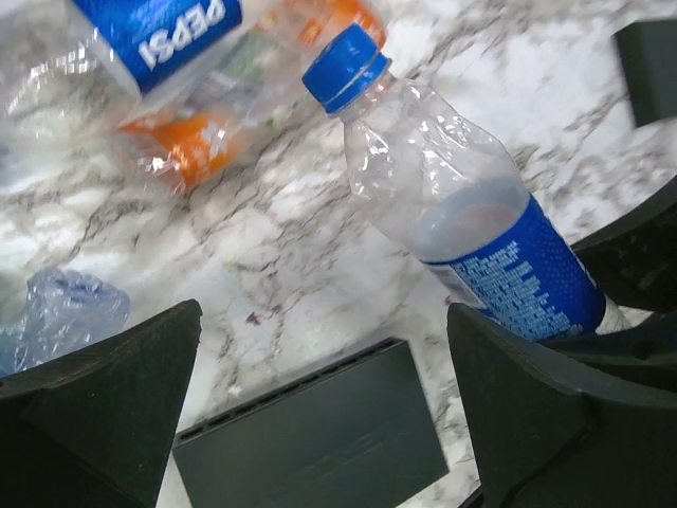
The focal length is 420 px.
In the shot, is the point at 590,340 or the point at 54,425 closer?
the point at 54,425

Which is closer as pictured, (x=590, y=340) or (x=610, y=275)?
(x=590, y=340)

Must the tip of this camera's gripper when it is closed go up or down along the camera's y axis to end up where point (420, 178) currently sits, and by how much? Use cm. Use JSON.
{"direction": "up", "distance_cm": 5.2}

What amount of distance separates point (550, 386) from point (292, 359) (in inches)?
8.50

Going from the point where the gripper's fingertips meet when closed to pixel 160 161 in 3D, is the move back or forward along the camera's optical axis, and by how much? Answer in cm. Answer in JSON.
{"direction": "forward", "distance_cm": 3.8}

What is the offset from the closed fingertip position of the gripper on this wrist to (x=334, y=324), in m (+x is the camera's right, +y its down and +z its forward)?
(0.002, 0.026, 0.140)

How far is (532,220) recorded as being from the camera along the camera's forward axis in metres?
0.173

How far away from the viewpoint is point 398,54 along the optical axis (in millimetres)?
322

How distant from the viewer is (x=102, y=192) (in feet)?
0.786

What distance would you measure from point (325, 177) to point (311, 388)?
143 mm

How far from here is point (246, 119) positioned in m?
0.203

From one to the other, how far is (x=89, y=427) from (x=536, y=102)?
0.411m

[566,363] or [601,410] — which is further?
[566,363]

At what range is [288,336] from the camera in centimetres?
27.6

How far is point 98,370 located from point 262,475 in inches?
7.23

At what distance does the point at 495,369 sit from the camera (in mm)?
104

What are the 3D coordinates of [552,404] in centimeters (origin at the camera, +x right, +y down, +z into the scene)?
(3.9, 2.7, 7.6)

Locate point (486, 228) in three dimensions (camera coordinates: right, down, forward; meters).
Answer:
(0.059, -0.013, 0.170)

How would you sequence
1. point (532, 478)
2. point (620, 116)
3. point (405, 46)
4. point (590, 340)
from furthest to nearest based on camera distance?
1. point (620, 116)
2. point (405, 46)
3. point (590, 340)
4. point (532, 478)

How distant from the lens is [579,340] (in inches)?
7.08

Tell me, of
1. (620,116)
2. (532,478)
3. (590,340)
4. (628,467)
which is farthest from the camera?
(620,116)

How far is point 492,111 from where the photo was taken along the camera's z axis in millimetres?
354

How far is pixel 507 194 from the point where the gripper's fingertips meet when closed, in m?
0.089

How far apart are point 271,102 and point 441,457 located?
0.254 metres

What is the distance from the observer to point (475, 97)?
348mm

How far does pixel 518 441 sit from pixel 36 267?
0.249m

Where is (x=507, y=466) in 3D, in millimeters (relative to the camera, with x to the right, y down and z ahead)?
(39, 49, 96)
